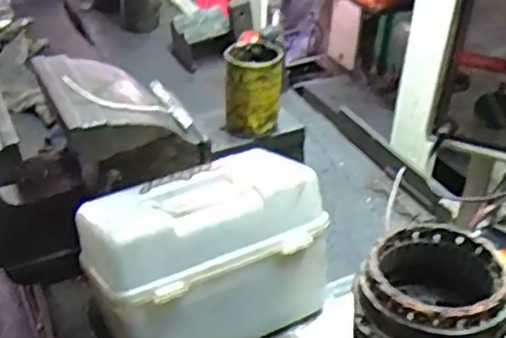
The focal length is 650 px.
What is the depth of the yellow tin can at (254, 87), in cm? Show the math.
Endpoints: (259, 38), (260, 137)
True size: about 13.9 cm
Size in pixels = sqrt((260 - 259)^2 + (137 - 38)^2) = 99 px
Depth = focal length * true size / size in pixels = 650 * 13.9 / 99 = 91.3 cm
